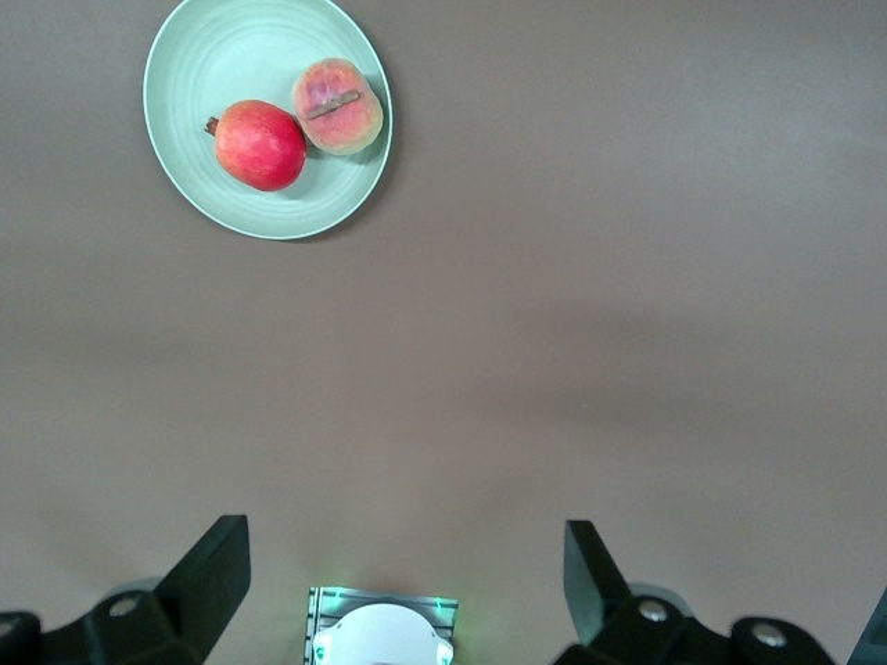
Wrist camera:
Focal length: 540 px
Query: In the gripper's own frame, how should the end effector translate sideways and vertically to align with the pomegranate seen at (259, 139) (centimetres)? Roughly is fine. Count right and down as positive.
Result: [-14, -19]
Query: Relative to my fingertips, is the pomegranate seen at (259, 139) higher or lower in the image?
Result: higher
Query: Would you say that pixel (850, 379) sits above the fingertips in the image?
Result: yes
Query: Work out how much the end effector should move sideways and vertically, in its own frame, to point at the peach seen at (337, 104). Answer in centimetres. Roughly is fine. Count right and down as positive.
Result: [-8, -22]
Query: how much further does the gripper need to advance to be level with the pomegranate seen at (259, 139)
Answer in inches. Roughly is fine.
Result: 12
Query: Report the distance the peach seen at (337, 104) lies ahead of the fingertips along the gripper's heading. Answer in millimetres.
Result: 314
